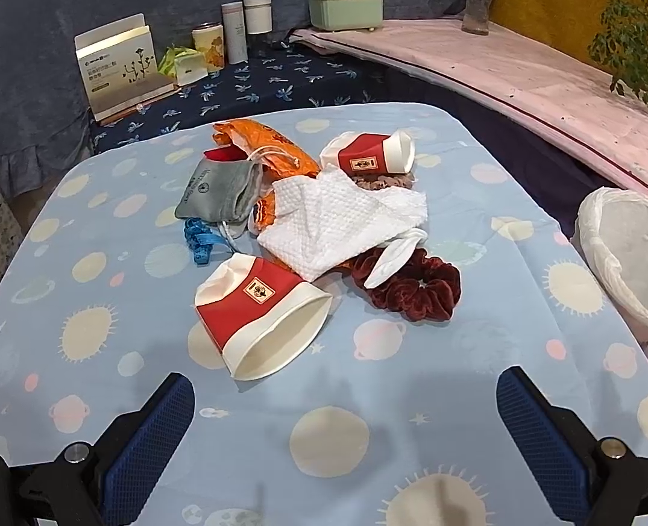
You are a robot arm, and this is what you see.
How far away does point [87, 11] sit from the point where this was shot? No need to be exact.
Approximately 65 cm.

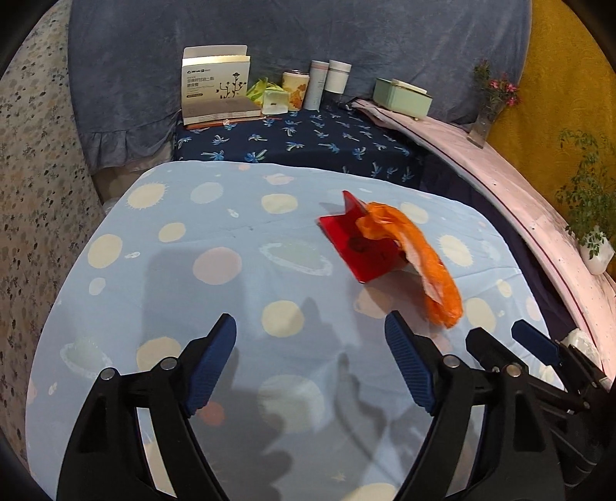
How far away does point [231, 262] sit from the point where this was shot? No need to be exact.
Approximately 22 cm.

